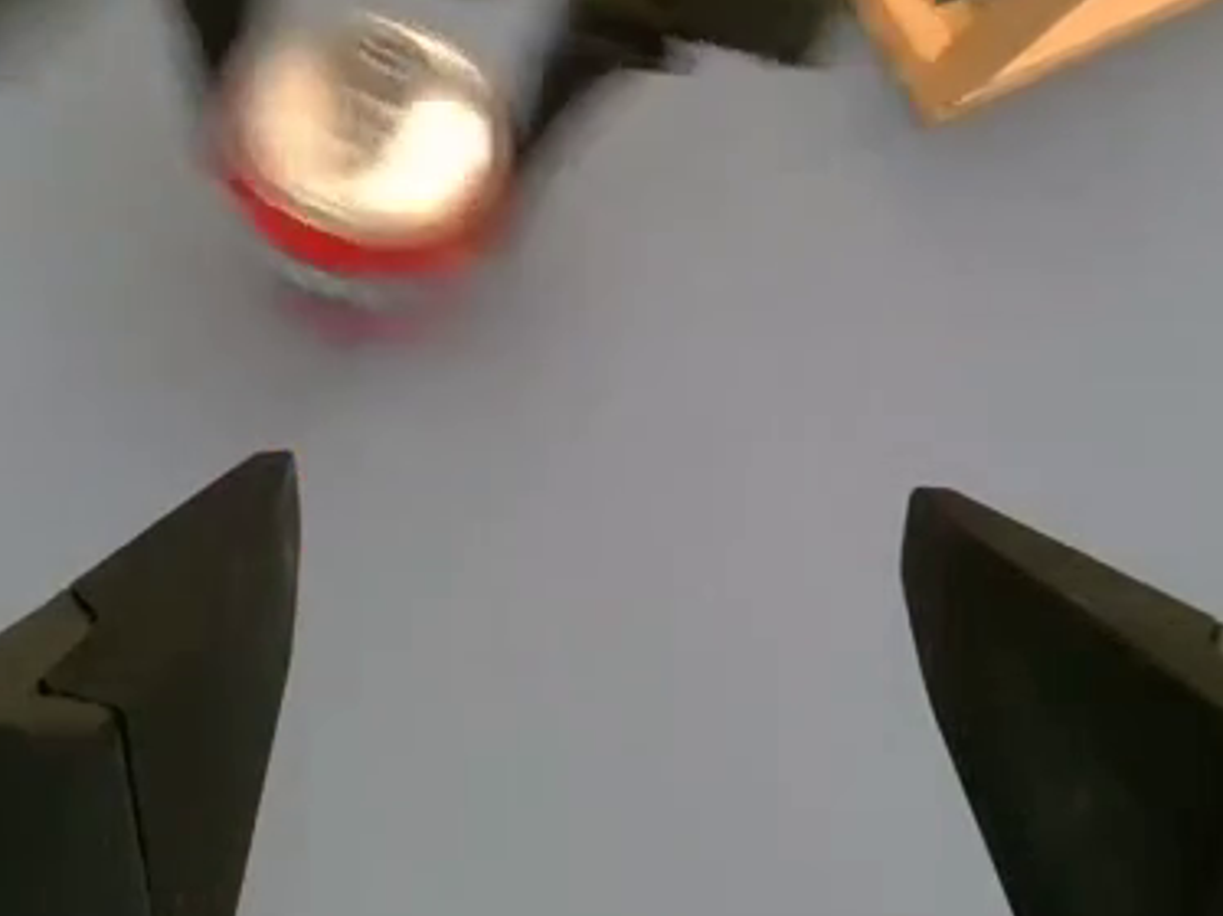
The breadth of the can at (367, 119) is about 66 mm.
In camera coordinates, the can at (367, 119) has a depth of 254 mm.
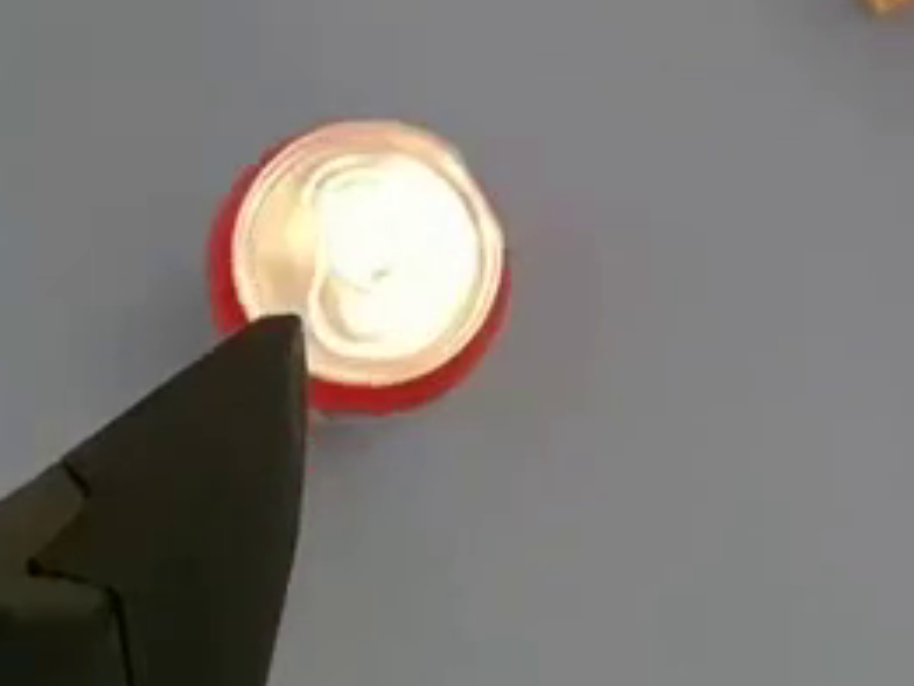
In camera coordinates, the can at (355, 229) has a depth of 232 mm.
